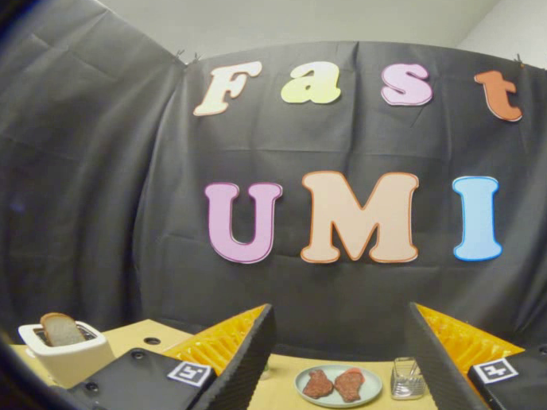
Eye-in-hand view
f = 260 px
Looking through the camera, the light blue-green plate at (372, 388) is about 426 mm away.
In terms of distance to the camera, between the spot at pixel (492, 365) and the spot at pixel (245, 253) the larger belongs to the spot at pixel (245, 253).
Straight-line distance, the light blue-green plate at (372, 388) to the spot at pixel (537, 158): 934 mm.
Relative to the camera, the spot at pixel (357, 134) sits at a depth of 743 mm.
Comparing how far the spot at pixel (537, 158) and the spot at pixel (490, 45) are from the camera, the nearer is the spot at pixel (537, 158).
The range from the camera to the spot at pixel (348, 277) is 697 mm.
